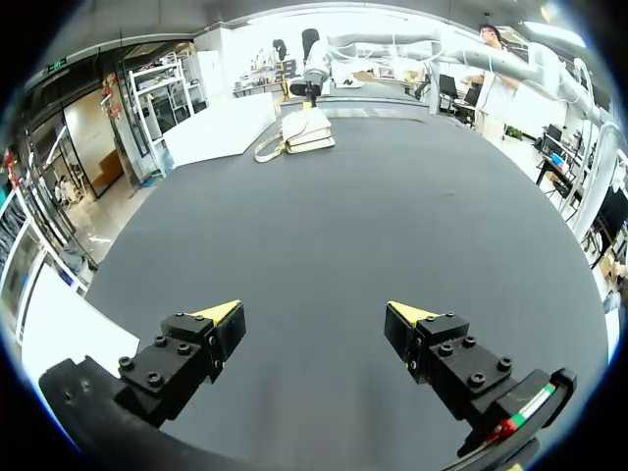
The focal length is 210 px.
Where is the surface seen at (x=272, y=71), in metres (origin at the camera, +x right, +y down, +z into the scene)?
(-1.017, -4.015, 3.884)

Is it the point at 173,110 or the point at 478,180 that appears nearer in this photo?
the point at 478,180

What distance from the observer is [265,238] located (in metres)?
0.33

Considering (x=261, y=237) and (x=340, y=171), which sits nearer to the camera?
(x=261, y=237)

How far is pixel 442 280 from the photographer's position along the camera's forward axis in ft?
0.80

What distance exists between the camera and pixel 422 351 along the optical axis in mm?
65

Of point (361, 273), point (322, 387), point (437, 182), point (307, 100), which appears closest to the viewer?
point (322, 387)

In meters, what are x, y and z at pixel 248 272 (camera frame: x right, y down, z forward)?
(-0.093, 0.055, 0.286)

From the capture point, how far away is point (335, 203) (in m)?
0.38

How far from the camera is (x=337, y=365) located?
0.619ft

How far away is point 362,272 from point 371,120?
74.7cm

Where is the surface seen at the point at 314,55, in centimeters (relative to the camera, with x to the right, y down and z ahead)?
(0.3, -69.4, 58.4)

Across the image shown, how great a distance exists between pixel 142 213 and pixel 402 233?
655 mm

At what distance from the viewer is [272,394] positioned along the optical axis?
16.8 cm

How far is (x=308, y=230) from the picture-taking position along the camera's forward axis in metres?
0.34

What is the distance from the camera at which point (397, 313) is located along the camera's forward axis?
0.299 feet

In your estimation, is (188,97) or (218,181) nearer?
(218,181)

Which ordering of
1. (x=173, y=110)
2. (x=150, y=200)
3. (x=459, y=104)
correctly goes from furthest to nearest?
(x=173, y=110), (x=459, y=104), (x=150, y=200)

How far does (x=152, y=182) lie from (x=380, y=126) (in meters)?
3.30

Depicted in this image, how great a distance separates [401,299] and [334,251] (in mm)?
118

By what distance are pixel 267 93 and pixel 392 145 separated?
59.1cm

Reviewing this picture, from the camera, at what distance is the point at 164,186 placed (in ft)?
1.78

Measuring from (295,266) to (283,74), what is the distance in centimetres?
520.9
